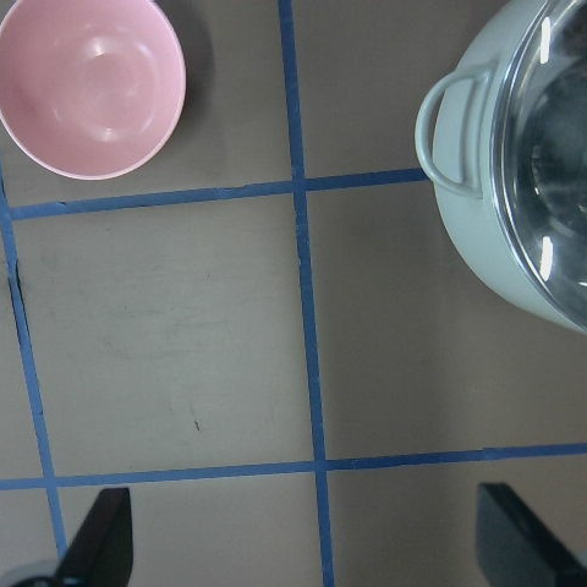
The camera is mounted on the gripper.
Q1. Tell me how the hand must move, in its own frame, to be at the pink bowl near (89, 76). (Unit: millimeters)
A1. left 136mm, up 192mm, forward 282mm

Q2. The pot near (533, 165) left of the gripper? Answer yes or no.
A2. no

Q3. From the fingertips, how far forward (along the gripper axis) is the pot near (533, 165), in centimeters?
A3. 24.6cm

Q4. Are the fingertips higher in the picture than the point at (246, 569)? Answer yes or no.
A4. yes

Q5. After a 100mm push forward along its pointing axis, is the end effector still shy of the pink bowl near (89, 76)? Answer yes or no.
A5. yes

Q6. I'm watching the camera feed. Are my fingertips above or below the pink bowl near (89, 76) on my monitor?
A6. below

